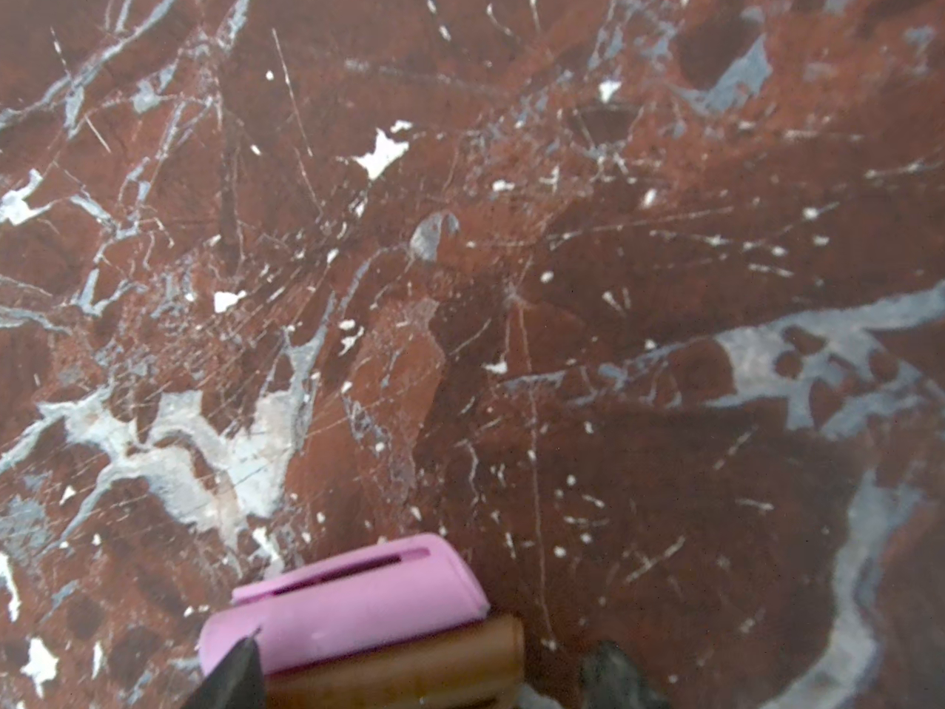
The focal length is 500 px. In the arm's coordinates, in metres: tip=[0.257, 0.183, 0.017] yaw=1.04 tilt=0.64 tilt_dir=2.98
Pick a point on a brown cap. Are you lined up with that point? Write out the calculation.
Brown cap: pixel (394, 690)
Going straight down, the gripper lands at: (411, 663)
Gap right in the image ≈ -0.001 m
Gap up in the image ≈ -0.002 m
Image right, in the arm's axes = (cos(yaw), sin(yaw)) = (cos(1.04), sin(1.04)) = (0.506, 0.862)
Image up, in the arm's axes = (-sin(yaw), cos(yaw)) = (-0.862, 0.506)
Move = gap right × image right + gap up × image up = -0.001 × (0.506, 0.862) + (-0.002) × (-0.862, 0.506) = (0.001, -0.002) m
Target = tip + move = (0.257, 0.183) + (0.001, -0.002) = (0.258, 0.181) m
Distance to move = √(0.001² + (-0.002)²) = 0.002 m
Lined up (within 0.02 m)? 0.002 < 0.02, so yes
